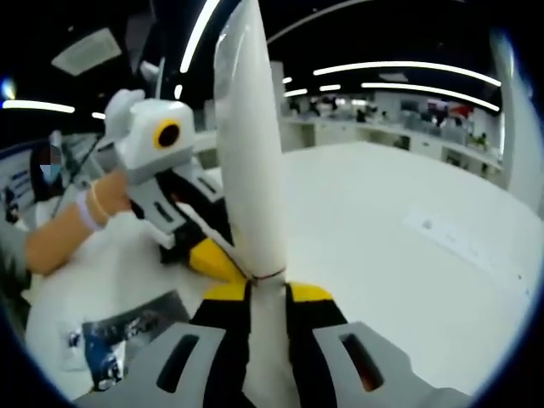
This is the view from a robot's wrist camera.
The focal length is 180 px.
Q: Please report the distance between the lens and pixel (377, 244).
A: approx. 16.3 cm
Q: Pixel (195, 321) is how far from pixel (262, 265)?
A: approx. 6.1 cm
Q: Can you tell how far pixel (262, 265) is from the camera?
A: approx. 11.5 cm
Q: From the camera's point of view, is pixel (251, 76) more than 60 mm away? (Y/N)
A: Y
